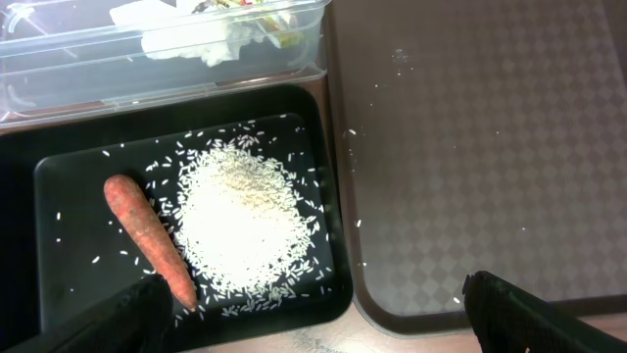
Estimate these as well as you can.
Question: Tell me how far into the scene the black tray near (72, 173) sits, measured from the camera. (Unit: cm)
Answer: 28.2cm

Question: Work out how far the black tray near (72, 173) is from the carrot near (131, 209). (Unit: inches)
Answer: 3.2in

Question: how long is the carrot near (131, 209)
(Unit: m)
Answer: 0.128m

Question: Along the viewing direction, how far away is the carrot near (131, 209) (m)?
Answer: 0.252m

